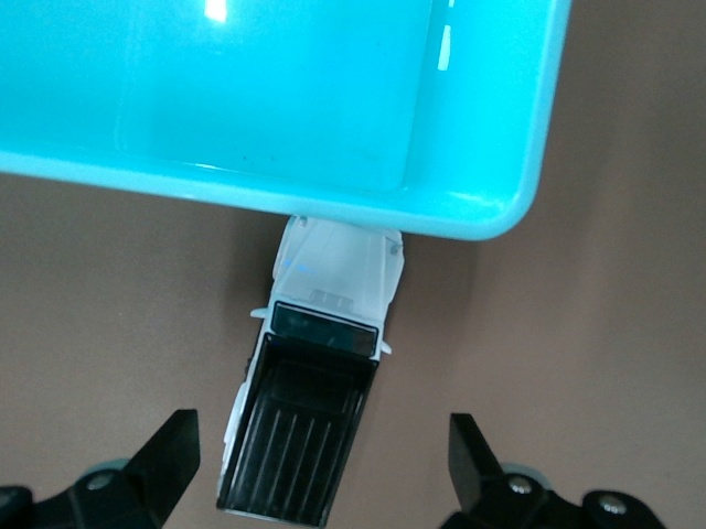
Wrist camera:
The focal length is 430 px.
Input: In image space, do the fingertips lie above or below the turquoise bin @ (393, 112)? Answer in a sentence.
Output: In the picture, the fingertips are below the turquoise bin @ (393, 112).
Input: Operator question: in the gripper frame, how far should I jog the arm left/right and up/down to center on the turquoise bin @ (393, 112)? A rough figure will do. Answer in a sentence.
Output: The alignment correction needed for the turquoise bin @ (393, 112) in the end effector's frame is 3 centimetres right and 12 centimetres up.
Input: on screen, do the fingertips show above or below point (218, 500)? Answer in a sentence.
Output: The fingertips appear above point (218, 500) in the picture.
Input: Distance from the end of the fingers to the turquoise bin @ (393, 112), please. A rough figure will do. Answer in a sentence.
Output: The straight-line distance between the gripper tips and the turquoise bin @ (393, 112) is 13 centimetres.
